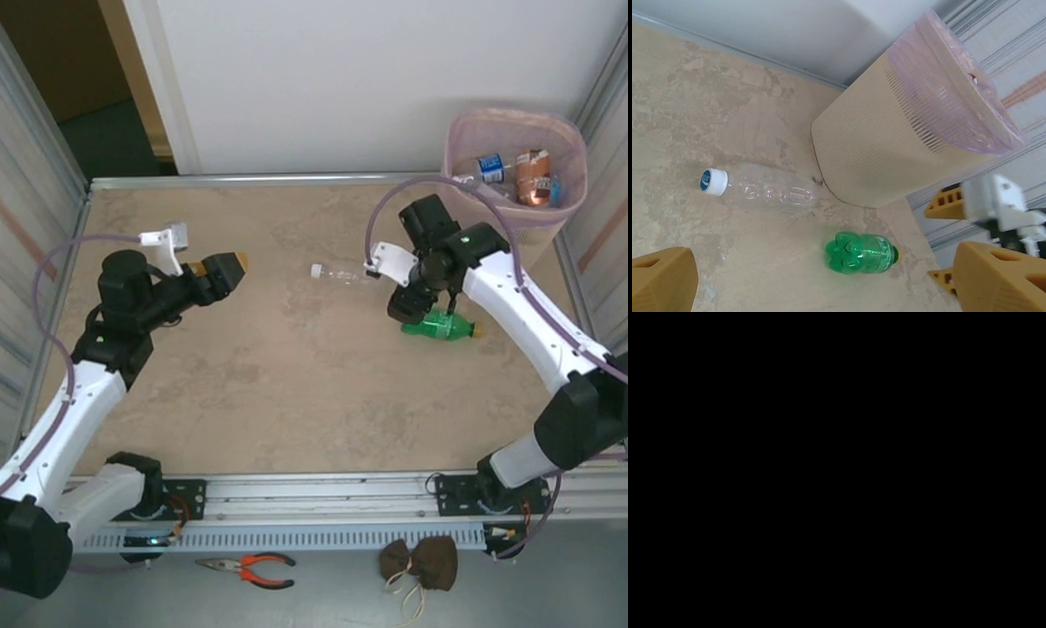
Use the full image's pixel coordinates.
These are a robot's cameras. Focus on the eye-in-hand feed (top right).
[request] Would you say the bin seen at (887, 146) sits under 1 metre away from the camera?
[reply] yes
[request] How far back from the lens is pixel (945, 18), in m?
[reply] approx. 0.824 metres
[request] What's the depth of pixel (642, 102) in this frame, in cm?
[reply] approx. 38.5 centimetres
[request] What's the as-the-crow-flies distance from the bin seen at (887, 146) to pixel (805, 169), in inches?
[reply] approx. 6.2 inches
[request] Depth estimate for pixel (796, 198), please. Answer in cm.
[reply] approx. 42.9 centimetres
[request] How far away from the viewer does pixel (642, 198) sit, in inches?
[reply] approx. 12.9 inches
